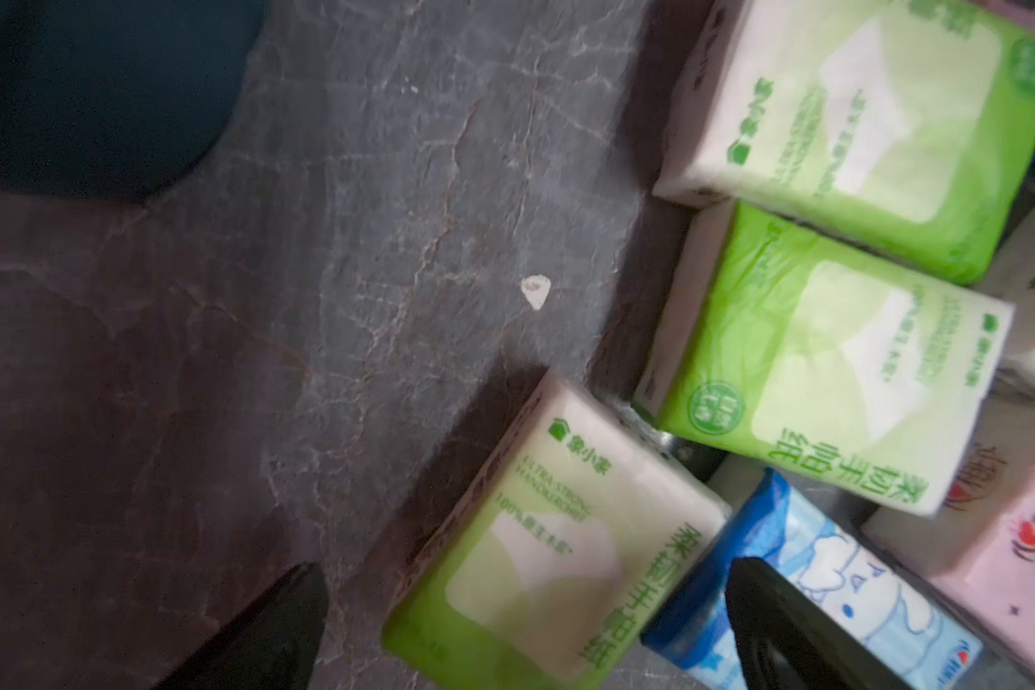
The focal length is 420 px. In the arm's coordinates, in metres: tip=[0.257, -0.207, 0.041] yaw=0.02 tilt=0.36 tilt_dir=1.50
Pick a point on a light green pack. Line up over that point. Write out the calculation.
Light green pack: at (823, 358)
Going straight down, the gripper lands at: (527, 572)
Offset right in the picture ≈ 0.066 m
Offset up in the picture ≈ 0.047 m
Picture right, in the arm's axes = (cos(yaw), sin(yaw)) = (cos(0.02), sin(0.02)) = (1.000, 0.020)
Picture up, in the arm's axes = (-sin(yaw), cos(yaw)) = (-0.020, 1.000)
Move = offset right × picture right + offset up × picture up = 0.066 × (1.000, 0.020) + 0.047 × (-0.020, 1.000) = (0.065, 0.048) m
Target = tip + move = (0.257, -0.207) + (0.065, 0.048) = (0.322, -0.159) m
Length of the move = √(0.065² + 0.048²) = 0.081 m
Lined up already (within 0.02 m)? 0.081 ≥ 0.02, so no
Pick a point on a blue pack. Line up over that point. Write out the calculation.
Blue pack: at (781, 531)
Going straight down, the gripper lands at: (527, 572)
Offset right in the picture ≈ 0.060 m
Offset up in the picture ≈ 0.007 m
Picture right, in the arm's axes = (cos(yaw), sin(yaw)) = (cos(0.02), sin(0.02)) = (1.000, 0.020)
Picture up, in the arm's axes = (-sin(yaw), cos(yaw)) = (-0.020, 1.000)
Move = offset right × picture right + offset up × picture up = 0.060 × (1.000, 0.020) + 0.007 × (-0.020, 1.000) = (0.060, 0.008) m
Target = tip + move = (0.257, -0.207) + (0.060, 0.008) = (0.317, -0.199) m
Length of the move = √(0.060² + 0.008²) = 0.061 m
Lined up already (within 0.02 m)? 0.061 ≥ 0.02, so no
